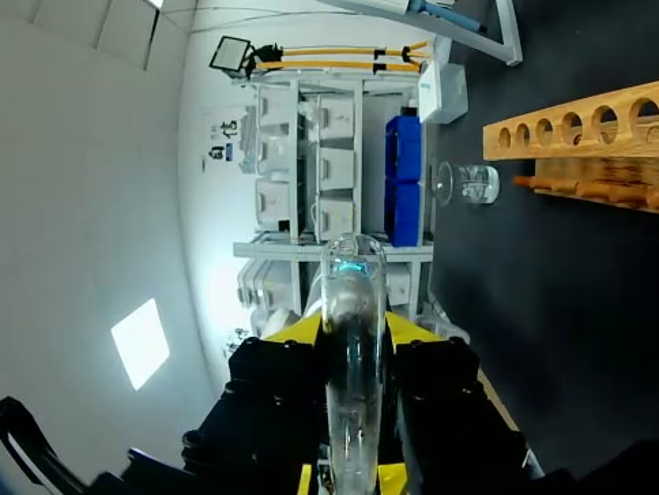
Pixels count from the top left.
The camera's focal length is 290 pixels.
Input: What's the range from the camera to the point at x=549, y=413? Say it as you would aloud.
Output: Twenty-one centimetres.
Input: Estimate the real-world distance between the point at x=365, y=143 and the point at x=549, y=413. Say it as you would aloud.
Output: Two hundred twenty-seven centimetres.
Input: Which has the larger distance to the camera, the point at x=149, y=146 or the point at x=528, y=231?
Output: The point at x=149, y=146.
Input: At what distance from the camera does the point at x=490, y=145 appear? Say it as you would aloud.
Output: Twenty-three centimetres.
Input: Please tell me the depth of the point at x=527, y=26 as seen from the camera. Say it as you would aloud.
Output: Twenty-one centimetres.
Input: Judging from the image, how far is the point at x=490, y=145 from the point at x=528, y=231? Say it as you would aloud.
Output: Fourteen centimetres.
